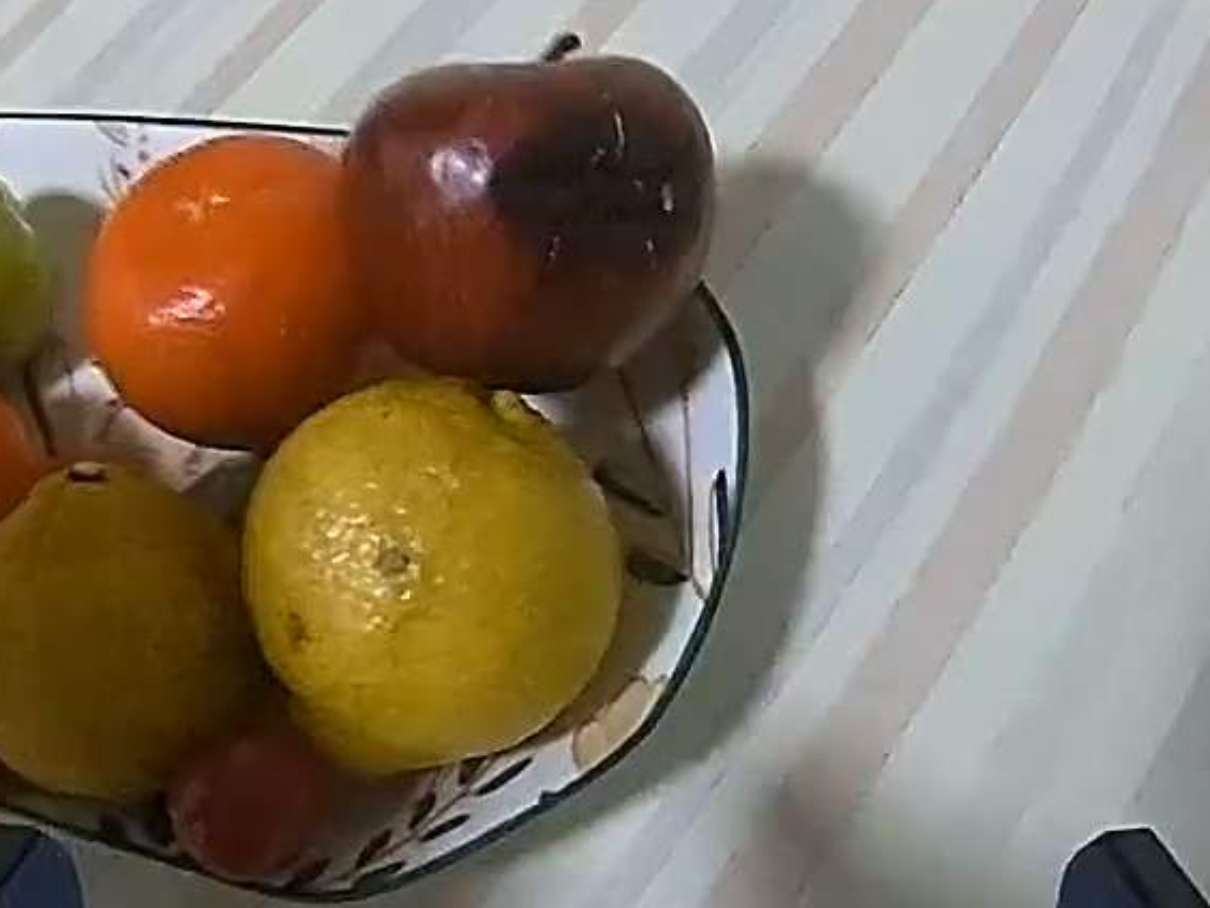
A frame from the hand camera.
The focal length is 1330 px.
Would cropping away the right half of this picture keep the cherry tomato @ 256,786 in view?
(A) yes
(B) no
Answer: A
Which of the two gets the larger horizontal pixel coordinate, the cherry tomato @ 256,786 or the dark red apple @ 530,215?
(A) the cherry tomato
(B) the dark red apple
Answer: B
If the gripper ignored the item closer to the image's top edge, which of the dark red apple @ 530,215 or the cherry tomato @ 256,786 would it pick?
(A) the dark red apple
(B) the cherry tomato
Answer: B
